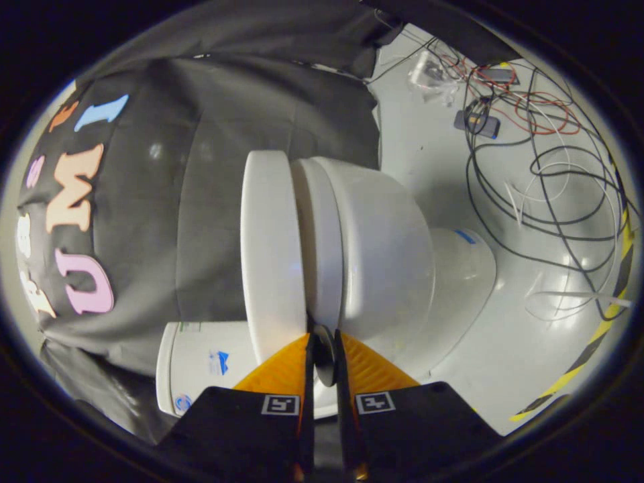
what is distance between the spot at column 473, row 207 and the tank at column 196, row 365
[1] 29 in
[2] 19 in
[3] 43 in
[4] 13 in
1
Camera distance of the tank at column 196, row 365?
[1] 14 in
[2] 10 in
1
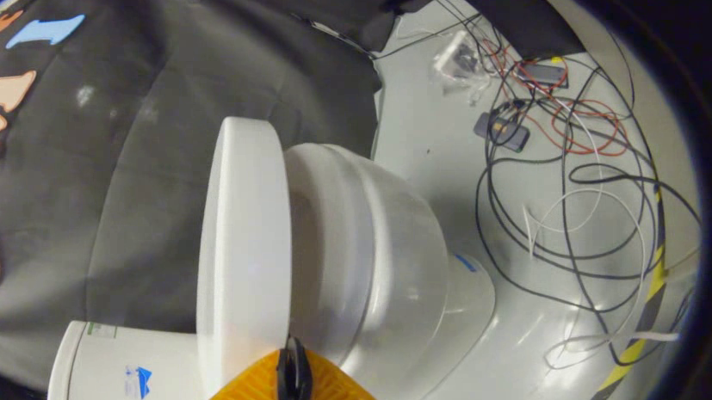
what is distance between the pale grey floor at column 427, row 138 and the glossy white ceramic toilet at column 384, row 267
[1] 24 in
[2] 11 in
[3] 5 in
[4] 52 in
1
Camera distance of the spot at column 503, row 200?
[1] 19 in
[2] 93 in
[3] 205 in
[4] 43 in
1
